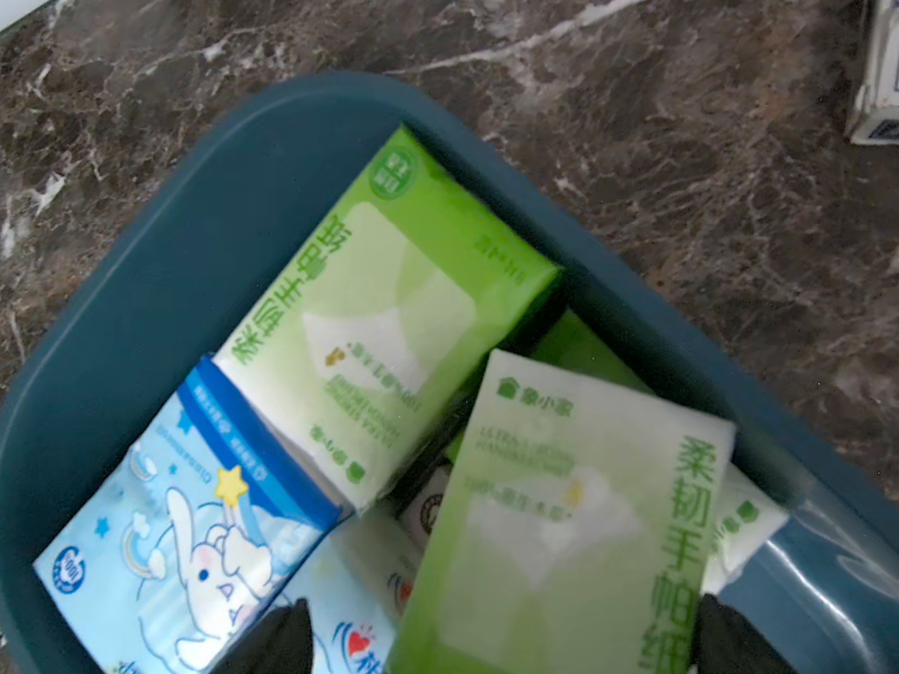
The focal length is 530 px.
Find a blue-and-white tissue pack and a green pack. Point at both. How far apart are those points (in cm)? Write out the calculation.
Blue-and-white tissue pack: at (171, 558), depth ~ 13.1 cm
Green pack: at (415, 281), depth ~ 12.0 cm
Offset in the image plane ~ 8.8 cm
Depth offset = 13.1 - 12.0 = 1.1 cm
Distance = sqrt(offset in the image plane**2 + depth offset**2) = sqrt(8.8**2 + 1.1**2) = 8.9 cm
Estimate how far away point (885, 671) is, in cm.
13.7
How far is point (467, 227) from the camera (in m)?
0.12
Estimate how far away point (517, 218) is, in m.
0.12
